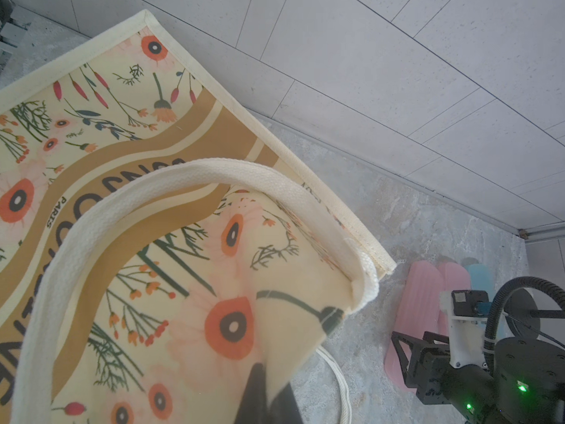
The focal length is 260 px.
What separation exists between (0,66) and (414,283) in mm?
678

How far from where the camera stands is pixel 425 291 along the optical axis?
0.502 meters

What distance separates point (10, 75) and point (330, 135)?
17.66 inches

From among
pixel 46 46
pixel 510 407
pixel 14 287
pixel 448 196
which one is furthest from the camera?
pixel 448 196

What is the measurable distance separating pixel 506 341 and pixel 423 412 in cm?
23.7

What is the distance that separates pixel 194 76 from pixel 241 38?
78 millimetres

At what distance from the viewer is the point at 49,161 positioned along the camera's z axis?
0.794 feet

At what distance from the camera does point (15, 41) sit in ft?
1.005

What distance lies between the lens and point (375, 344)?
16.62 inches

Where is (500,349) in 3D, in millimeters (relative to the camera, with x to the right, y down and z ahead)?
(232, 138, 281)

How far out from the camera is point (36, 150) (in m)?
0.244

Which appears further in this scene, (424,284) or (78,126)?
(424,284)

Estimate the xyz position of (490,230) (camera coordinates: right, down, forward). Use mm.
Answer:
(511, 44, 663)

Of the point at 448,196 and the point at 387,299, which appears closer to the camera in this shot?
the point at 387,299

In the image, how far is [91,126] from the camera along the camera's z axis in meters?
0.267

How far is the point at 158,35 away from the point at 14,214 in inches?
9.77

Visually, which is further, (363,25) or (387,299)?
(387,299)

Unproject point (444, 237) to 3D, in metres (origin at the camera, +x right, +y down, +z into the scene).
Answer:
(0.348, 0.054, 0.573)

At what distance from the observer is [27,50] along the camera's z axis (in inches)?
12.04

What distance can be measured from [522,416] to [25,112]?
0.568 metres

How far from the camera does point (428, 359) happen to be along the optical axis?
0.362 metres

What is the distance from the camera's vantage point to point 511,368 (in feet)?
0.867

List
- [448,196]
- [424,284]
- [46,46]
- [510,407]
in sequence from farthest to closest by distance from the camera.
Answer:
[448,196] → [424,284] → [46,46] → [510,407]
